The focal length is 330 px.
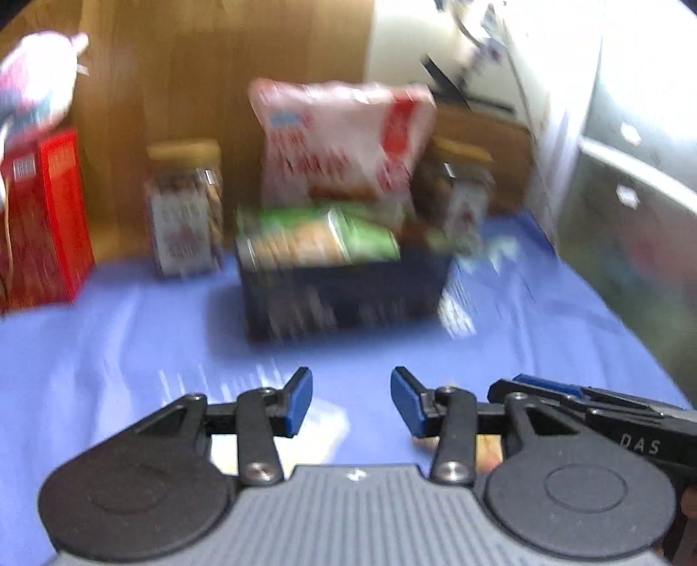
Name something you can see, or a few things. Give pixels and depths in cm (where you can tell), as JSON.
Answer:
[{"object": "red carton", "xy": [44, 222]}, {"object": "dark box", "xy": [343, 291], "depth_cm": 27.3}, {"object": "pink snack bag", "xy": [343, 144], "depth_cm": 35.3}]

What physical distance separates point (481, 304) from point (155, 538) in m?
0.379

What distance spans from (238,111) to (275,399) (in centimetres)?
38.2

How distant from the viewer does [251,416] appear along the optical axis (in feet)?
0.267

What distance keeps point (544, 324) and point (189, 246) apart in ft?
1.396

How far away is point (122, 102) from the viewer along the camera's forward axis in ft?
0.881

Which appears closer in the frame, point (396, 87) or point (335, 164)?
point (335, 164)

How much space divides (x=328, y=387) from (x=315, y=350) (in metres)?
0.042

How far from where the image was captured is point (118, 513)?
0.123 ft

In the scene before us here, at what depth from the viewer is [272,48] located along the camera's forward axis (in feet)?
1.000

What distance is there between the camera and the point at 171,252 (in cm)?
32.2

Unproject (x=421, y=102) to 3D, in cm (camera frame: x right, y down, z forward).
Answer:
(8.7, -26.0, 36.6)

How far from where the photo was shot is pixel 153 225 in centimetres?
29.9

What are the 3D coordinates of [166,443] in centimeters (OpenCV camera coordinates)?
(-4.5, 3.4, 6.2)

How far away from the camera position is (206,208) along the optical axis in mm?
315

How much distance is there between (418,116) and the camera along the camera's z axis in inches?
14.79

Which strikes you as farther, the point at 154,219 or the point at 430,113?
the point at 430,113

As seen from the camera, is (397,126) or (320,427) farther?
(397,126)
